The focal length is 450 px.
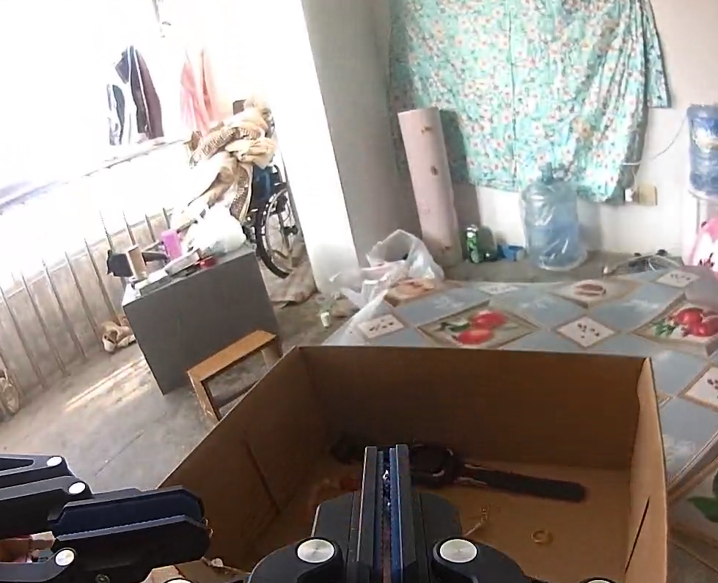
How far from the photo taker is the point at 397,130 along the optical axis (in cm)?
225.9

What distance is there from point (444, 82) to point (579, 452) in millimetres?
2080

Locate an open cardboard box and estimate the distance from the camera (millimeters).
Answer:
(453, 384), 353 millimeters

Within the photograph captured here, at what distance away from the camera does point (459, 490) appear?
0.335 metres

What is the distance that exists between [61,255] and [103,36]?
1313 mm

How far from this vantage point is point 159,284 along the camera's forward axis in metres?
1.561

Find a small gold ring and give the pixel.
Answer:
[540,536]

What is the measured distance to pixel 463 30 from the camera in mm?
1865

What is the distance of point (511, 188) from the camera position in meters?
2.077

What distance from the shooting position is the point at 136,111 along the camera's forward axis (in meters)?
1.989

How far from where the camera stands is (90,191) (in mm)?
2242

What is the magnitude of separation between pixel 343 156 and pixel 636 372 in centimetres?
178.4

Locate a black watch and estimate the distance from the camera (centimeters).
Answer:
(453, 465), 35.2 centimeters

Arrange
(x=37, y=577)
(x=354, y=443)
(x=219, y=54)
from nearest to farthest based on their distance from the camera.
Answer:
(x=37, y=577) < (x=354, y=443) < (x=219, y=54)

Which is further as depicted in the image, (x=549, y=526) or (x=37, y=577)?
(x=549, y=526)

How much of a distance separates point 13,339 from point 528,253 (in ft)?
8.831

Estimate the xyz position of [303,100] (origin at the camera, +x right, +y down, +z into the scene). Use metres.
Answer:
(-0.246, -0.824, 1.817)

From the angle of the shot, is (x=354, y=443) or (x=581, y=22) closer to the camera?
(x=354, y=443)

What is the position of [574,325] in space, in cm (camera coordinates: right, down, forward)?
(28.2, 4.0, 54.4)

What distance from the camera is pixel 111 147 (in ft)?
7.253
